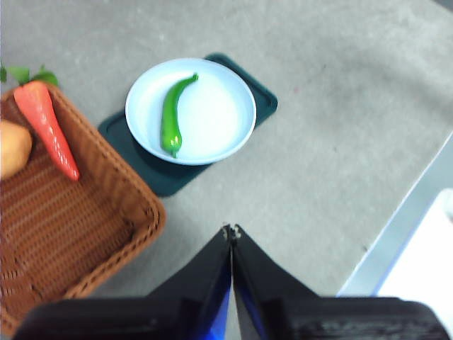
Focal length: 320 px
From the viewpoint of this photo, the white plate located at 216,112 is 53.7 cm away.
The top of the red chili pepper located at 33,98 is 8.3 cm above the work surface.
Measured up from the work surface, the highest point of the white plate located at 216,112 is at 2.0 cm.
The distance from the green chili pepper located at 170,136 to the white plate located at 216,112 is 10.0 cm.
